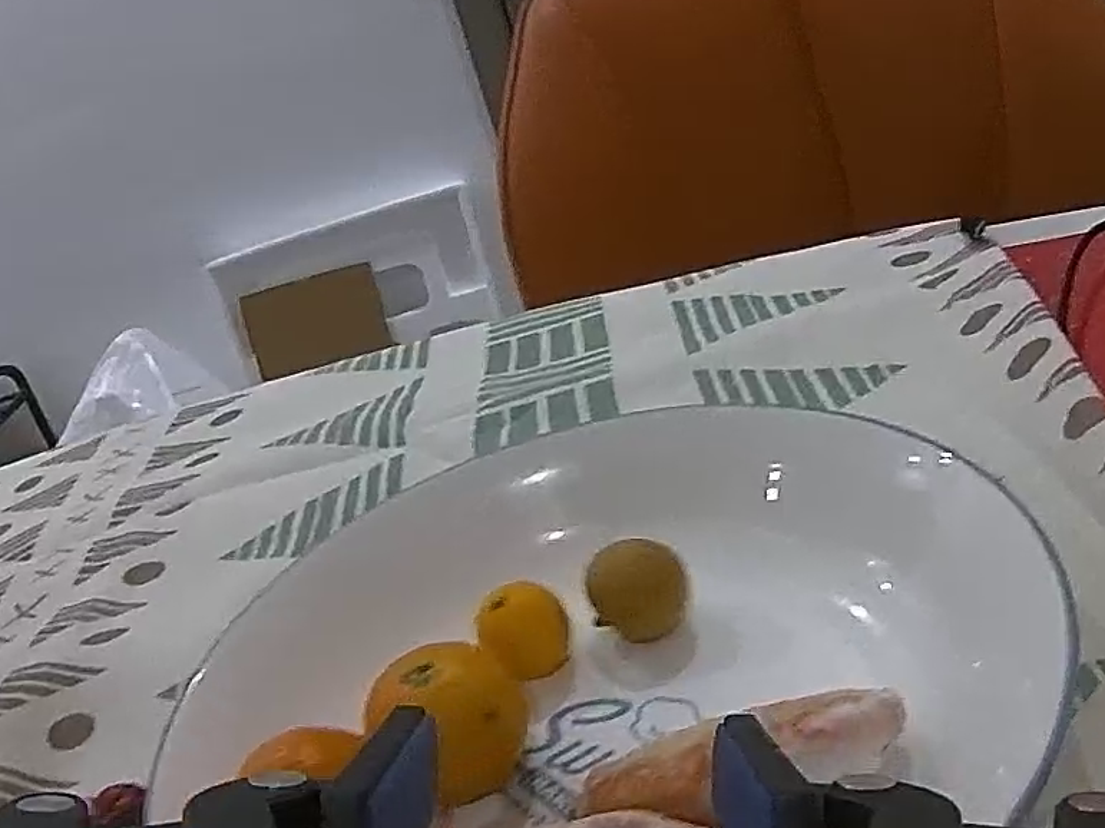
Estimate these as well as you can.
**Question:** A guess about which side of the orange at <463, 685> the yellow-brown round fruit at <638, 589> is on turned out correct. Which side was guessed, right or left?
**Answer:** Right.

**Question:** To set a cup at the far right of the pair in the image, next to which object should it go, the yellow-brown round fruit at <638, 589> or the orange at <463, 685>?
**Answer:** The yellow-brown round fruit.

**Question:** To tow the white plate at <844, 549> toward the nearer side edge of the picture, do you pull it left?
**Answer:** No.

